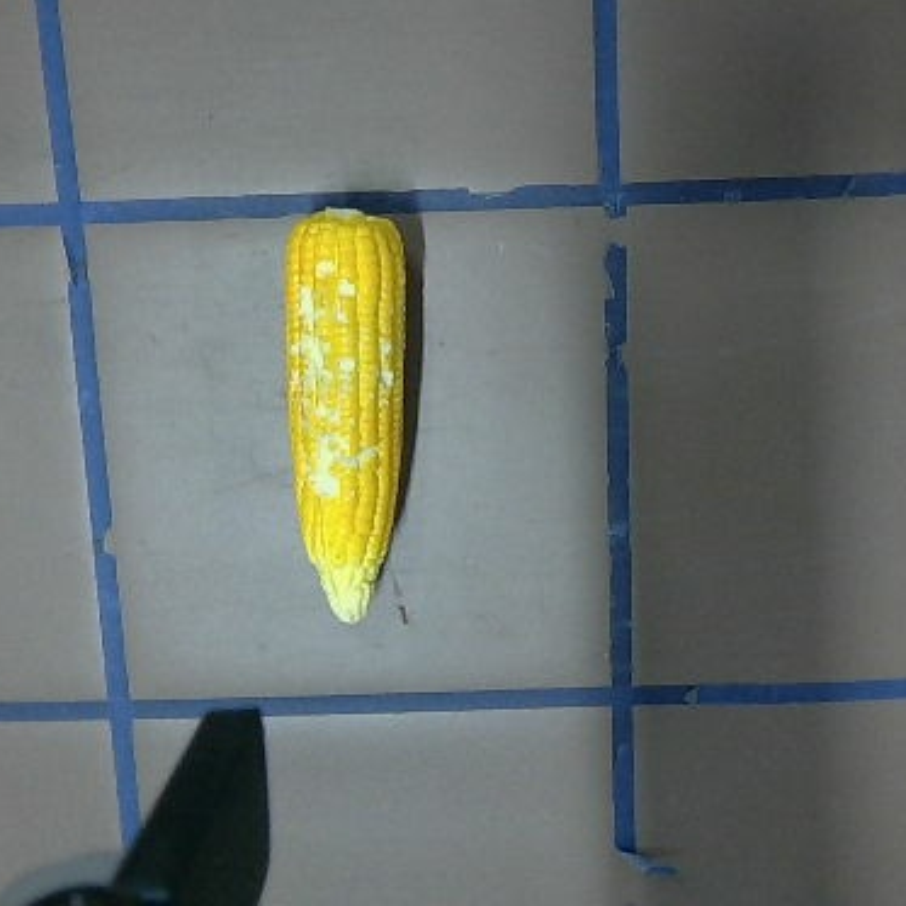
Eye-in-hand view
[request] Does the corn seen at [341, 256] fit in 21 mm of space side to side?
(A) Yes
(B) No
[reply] (B) No
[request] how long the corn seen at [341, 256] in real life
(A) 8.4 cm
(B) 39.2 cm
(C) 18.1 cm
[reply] (C) 18.1 cm
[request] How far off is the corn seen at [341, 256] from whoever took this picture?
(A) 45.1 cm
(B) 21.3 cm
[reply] (A) 45.1 cm
